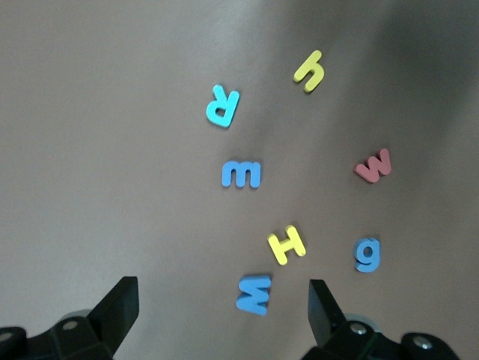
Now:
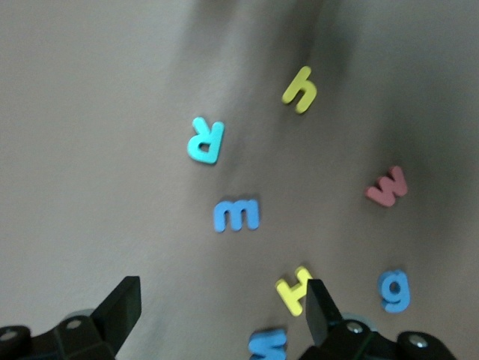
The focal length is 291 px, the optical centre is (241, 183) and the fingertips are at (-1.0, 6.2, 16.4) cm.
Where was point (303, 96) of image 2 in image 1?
[311, 77]
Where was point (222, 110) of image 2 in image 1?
[239, 81]
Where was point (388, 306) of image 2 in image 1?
[360, 266]
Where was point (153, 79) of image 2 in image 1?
[181, 46]
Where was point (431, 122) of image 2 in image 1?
[421, 114]
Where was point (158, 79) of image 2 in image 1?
[186, 47]
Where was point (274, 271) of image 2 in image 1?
[267, 226]
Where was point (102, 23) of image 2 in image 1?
out of view
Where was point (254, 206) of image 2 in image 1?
[257, 168]
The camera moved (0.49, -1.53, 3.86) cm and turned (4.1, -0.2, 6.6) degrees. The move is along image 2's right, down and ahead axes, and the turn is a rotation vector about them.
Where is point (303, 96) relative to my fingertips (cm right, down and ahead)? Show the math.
In image 1: (311, 77)
Lens distortion: small
Corrected for the turn = (311, 77) rotated by (-4.1, 0.2, -6.6) degrees = (299, 93)
Shift in x = 299 - 303 = -4 px, too small to triangulate
Depth by eye ≈ 24.2 cm
Right of the camera = (x - centre x) * depth / focal length = (303 - 241) * 24.2 / 291 = 5.2 cm
Down from the camera = (y - centre y) * depth / focal length = (96 - 183) * 24.2 / 291 = -7.2 cm
From the fingertips = (right, down, depth) - fingertips = (5.2, -7.2, 24.2) - (-1.0, 6.2, 16.4) = (6.2, -13.4, 7.8) cm
Between the fingers? no
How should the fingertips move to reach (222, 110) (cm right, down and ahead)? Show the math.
In image 1: (239, 81)
Lens distortion: small
Corrected for the turn = (239, 81) rotated by (-4.1, 0.2, -6.6) degrees = (230, 105)
Shift in x = 230 - 222 = 8 px, too small to triangulate
Depth by eye ≈ 24.3 cm
Right of the camera = (x - centre x) * depth / focal length = (222 - 241) * 24.3 / 291 = -1.6 cm
Down from the camera = (y - centre y) * depth / focal length = (110 - 183) * 24.3 / 291 = -6.1 cm
From the fingertips = (right, down, depth) - fingertips = (-1.6, -6.1, 24.3) - (-1.0, 6.2, 16.4) = (-0.6, -12.3, 7.9) cm
Between the fingers? no
